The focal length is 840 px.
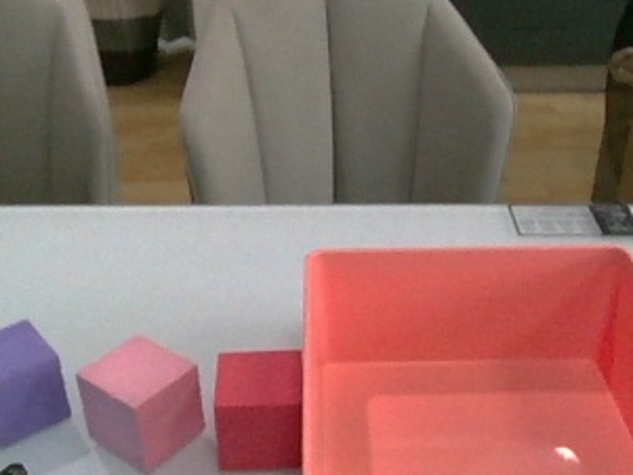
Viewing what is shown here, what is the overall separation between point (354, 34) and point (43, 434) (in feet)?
2.50

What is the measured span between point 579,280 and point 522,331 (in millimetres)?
60

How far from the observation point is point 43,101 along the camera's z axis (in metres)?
1.18

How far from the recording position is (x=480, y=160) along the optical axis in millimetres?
1169

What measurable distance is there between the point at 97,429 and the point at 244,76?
0.69m

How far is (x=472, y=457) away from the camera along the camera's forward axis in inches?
22.75

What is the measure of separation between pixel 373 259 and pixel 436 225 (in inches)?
11.47

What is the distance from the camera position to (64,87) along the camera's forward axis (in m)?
1.16

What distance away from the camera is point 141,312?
2.498 feet

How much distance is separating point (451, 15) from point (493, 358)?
0.64 meters

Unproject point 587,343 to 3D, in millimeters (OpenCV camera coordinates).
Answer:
(217, 85, 664)

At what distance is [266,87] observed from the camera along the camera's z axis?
3.880 feet

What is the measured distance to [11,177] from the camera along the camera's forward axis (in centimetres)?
125.1

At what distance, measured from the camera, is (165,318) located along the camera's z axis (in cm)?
75.0

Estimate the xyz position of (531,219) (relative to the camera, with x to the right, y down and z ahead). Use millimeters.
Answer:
(232, -18, 915)

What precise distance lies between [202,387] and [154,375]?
0.10m

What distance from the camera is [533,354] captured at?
0.67 m

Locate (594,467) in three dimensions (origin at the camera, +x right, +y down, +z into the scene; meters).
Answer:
(0.192, 0.159, 0.566)
